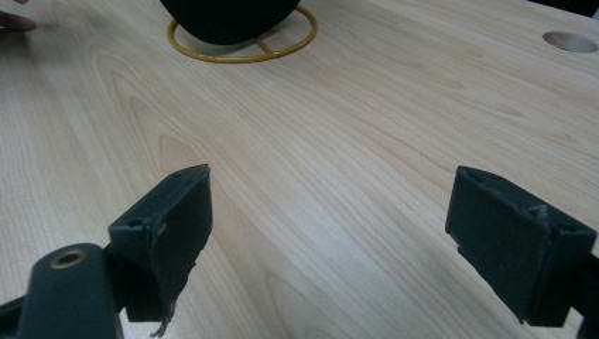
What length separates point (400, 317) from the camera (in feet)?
0.449

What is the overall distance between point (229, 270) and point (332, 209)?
65mm

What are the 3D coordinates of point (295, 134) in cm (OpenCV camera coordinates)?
(-0.2, -2.4, 21.8)

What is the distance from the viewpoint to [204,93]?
252 mm

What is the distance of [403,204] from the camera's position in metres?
0.179

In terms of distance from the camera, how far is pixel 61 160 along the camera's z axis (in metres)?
0.199

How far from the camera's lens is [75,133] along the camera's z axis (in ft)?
0.712

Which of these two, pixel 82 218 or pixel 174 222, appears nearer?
pixel 174 222

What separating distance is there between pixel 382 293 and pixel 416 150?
105mm

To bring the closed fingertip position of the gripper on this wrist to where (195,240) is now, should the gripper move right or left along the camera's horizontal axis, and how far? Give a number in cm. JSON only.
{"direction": "left", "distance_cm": 3.7}

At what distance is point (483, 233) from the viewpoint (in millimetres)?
81

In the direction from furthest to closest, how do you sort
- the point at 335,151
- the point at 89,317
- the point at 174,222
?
the point at 335,151
the point at 174,222
the point at 89,317

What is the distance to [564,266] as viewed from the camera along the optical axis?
0.207ft

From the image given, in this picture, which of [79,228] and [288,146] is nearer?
[79,228]

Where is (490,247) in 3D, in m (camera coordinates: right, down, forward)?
(0.050, 0.020, 0.079)

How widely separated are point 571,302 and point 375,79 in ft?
0.755

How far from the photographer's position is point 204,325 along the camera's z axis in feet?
0.438

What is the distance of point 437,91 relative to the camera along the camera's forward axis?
0.846 feet

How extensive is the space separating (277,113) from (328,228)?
10.5 centimetres

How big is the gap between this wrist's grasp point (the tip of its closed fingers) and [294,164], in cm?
8.8

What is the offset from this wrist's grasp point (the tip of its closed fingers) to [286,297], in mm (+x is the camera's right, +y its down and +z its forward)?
(-15, 53, 30)

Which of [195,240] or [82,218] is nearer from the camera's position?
[195,240]

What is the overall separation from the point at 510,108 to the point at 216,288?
25.3 centimetres

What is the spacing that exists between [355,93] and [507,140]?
116 mm

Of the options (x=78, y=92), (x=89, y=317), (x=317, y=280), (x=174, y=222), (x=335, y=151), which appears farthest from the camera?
(x=78, y=92)

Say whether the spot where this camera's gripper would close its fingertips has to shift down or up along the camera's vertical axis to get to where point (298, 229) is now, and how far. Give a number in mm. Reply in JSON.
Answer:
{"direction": "down", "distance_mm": 26}

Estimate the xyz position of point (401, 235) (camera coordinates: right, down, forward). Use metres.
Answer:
(0.055, 0.036, 0.165)
